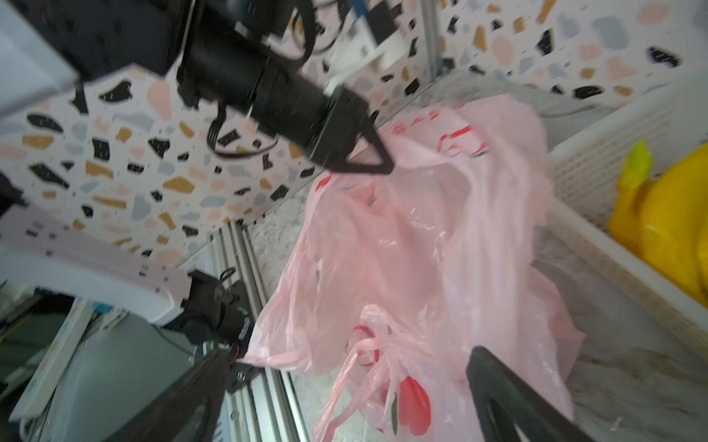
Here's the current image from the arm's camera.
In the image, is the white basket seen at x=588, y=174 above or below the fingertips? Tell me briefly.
The white basket seen at x=588, y=174 appears above the fingertips in the image.
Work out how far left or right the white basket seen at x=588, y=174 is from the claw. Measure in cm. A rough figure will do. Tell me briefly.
32 centimeters right or so.
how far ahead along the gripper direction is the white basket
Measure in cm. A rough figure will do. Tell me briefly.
27 centimeters.
